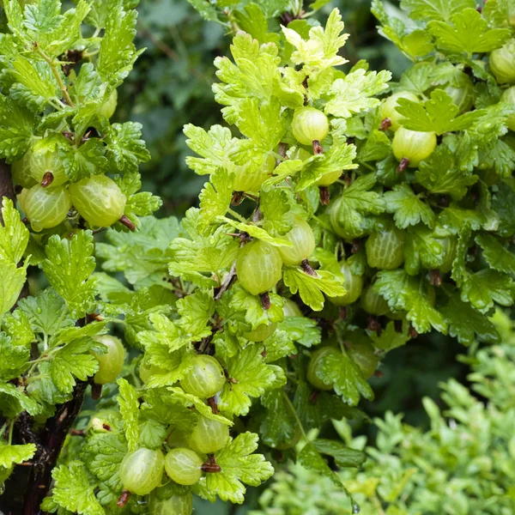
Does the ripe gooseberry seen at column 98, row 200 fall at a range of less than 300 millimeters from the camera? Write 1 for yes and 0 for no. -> 0
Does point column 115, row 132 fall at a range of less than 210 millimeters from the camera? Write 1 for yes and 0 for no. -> 0
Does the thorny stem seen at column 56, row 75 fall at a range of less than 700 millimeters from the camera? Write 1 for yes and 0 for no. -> 1
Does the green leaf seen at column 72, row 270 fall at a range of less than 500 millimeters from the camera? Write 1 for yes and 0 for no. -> 1
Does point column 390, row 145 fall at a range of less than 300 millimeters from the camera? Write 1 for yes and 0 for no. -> 0
